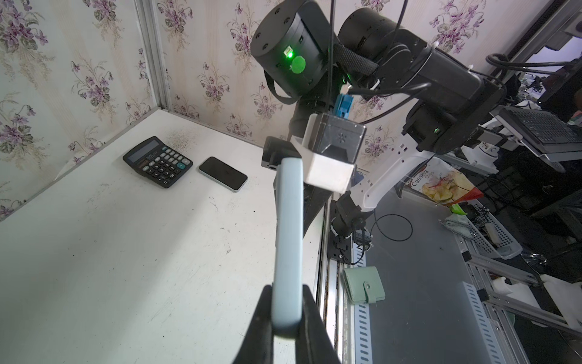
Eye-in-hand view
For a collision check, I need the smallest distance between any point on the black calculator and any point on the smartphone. ~21 millimetres
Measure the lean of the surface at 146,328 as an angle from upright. ~90°
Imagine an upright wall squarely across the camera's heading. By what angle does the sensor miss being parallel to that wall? ~46°
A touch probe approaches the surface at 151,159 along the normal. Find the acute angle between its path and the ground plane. ~81°
